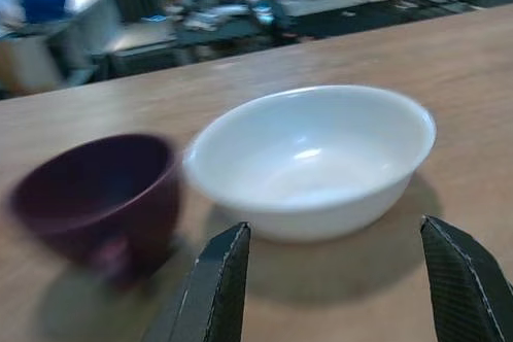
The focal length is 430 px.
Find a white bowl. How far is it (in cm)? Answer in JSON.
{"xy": [310, 157], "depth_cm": 32.1}
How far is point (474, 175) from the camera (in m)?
0.290
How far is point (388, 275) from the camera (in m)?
0.226
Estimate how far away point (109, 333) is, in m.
0.221
